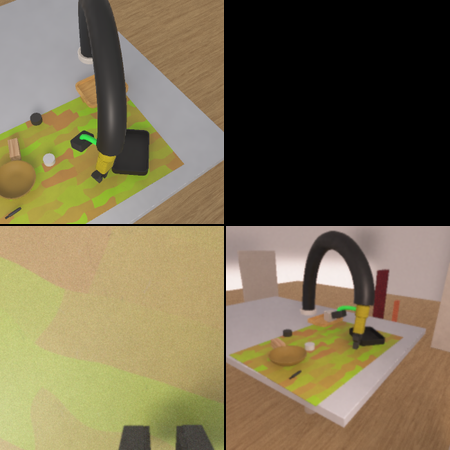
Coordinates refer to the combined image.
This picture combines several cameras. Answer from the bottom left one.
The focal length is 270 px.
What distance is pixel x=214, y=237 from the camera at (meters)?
about 0.095 meters
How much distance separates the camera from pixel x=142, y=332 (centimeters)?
about 10.8 centimeters
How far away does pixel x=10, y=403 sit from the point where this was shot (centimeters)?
about 13.3 centimeters
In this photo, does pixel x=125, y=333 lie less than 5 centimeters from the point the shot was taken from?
nope
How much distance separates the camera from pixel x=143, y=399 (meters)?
about 0.114 meters
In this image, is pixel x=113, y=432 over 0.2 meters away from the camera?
nope
